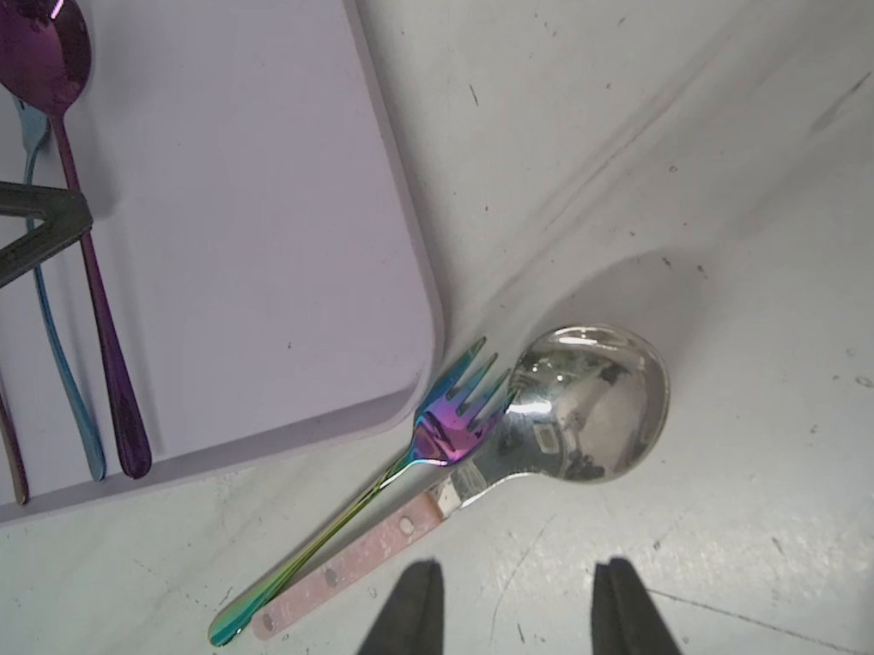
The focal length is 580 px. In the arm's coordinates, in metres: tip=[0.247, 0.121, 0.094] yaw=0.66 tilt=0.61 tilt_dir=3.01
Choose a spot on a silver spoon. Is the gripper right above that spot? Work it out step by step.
Silver spoon: at (586, 408)
Spot straight below the gripper: (630, 463)
Offset right in the picture ~ -0.011 m
Offset up in the picture ~ 0.014 m
Picture right, in the arm's axes = (cos(yaw), sin(yaw)) = (cos(0.66), sin(0.66)) = (0.790, 0.613)
Picture up, in the arm's axes = (-sin(yaw), cos(yaw)) = (-0.613, 0.790)
Move = offset right * picture right + offset up * picture up = -0.011 * (0.790, 0.613) + 0.014 * (-0.613, 0.790) = (-0.017, 0.004) m
New position = tip + move = (0.247, 0.121) + (-0.017, 0.004) = (0.230, 0.125) m
Distance to move = sqrt((-0.017)**2 + 0.004**2) = 0.017 m
Lined up (within 0.02 m)? 0.017 < 0.02, so yes
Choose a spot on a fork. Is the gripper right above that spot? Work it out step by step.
Fork: at (54, 331)
Spot straight below the gripper: (630, 463)
Offset right in the picture ~ -0.303 m
Offset up in the picture ~ 0.007 m
Picture right, in the arm's axes = (cos(yaw), sin(yaw)) = (cos(0.66), sin(0.66)) = (0.790, 0.613)
Picture up, in the arm's axes = (-sin(yaw), cos(yaw)) = (-0.613, 0.790)
Move = offset right * picture right + offset up * picture up = -0.303 * (0.790, 0.613) + 0.007 * (-0.613, 0.790) = (-0.244, -0.180) m
New position = tip + move = (0.247, 0.121) + (-0.244, -0.180) = (0.003, -0.059) m
Distance to move = sqrt((-0.244)**2 + (-0.180)**2) = 0.303 m
Lined up (within 0.02 m)? 0.303 >= 0.02, so no
